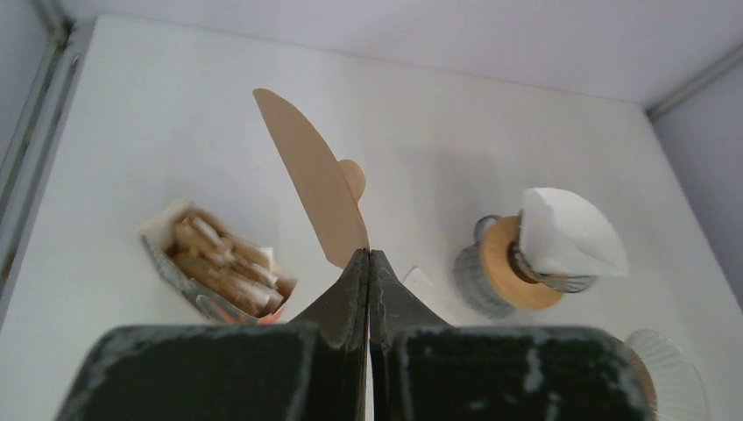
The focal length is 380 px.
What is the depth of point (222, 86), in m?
0.575
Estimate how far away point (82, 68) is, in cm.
52.2
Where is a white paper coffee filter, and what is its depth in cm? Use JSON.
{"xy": [571, 246], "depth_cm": 36.6}
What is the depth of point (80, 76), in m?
0.515
